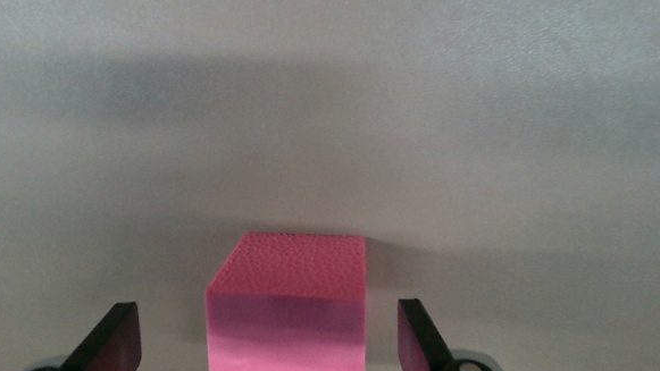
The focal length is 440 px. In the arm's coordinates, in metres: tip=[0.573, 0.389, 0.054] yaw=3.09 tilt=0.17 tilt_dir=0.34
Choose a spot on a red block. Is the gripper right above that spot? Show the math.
Red block: pixel (290, 321)
Going straight down, the gripper lands at: (270, 306)
Offset right in the picture: about 0.008 m
Offset up in the picture: about -0.005 m
Picture right, in the arm's axes = (cos(yaw), sin(yaw)) = (cos(3.09), sin(3.09)) = (-0.999, 0.052)
Picture up, in the arm's axes = (-sin(yaw), cos(yaw)) = (-0.052, -0.999)
Move = offset right * picture right + offset up * picture up = 0.008 * (-0.999, 0.052) + (-0.005) * (-0.052, -0.999) = (-0.008, 0.005) m
Goal = tip + move = (0.573, 0.389) + (-0.008, 0.005) = (0.565, 0.394) m
Distance to move = sqrt((-0.008)^2 + 0.005^2) = 0.009 m
Lined up (within 0.02 m)? 0.009 < 0.02, so yes
